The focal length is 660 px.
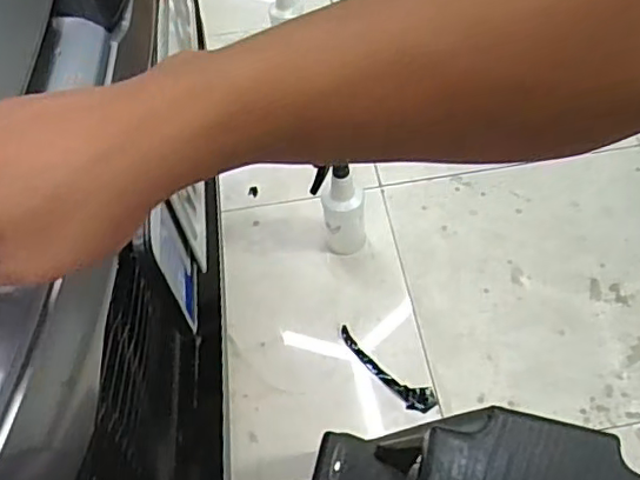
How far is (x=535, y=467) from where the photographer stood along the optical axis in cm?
74.0

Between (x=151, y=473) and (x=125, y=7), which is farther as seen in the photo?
(x=151, y=473)

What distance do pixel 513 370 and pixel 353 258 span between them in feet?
1.284

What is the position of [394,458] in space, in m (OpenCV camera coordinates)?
(0.107, 0.313, 0.949)

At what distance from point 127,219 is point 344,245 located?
1113 millimetres

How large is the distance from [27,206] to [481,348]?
3.681 ft

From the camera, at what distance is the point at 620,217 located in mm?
1404

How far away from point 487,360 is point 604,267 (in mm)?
328

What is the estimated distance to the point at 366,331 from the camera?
129.1 centimetres

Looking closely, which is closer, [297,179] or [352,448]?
[352,448]

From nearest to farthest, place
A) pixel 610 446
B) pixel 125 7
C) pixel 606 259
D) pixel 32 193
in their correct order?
pixel 32 193
pixel 125 7
pixel 610 446
pixel 606 259

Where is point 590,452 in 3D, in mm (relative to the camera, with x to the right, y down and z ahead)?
(306, 240, 750)

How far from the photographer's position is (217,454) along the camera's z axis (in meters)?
0.633

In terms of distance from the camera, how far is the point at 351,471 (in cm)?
95.1

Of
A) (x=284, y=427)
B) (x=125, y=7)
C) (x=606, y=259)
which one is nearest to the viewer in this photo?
(x=125, y=7)

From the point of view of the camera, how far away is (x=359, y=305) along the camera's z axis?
4.358ft

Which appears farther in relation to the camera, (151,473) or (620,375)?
(620,375)

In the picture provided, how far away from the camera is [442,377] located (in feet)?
4.003

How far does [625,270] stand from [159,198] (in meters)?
1.274

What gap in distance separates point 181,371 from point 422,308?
2.482ft

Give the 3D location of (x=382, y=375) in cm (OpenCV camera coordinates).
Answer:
(11.8, 25.4, 123.8)

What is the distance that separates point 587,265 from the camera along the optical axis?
1349 mm

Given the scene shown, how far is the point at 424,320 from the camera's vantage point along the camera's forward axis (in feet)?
4.270
